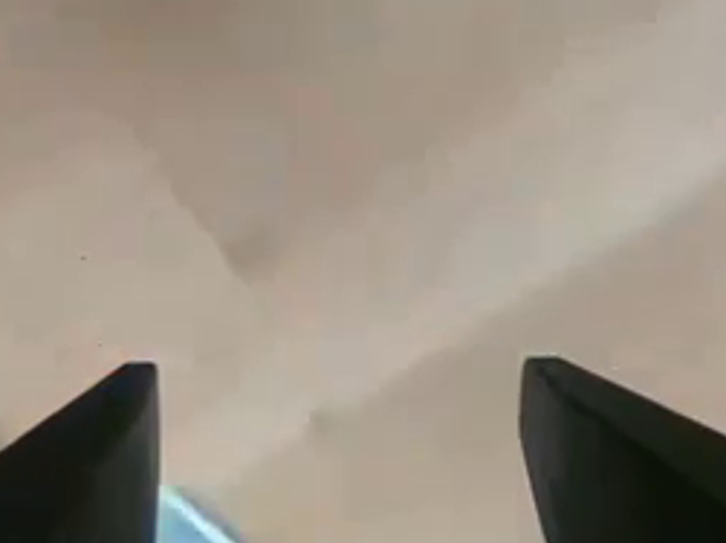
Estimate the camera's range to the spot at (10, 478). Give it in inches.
2.9
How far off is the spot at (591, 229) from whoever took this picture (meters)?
0.230
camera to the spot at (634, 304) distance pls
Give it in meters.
0.243
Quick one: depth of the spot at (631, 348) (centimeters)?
25.0
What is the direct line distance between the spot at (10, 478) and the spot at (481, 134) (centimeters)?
15.5
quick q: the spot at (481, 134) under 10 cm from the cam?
no
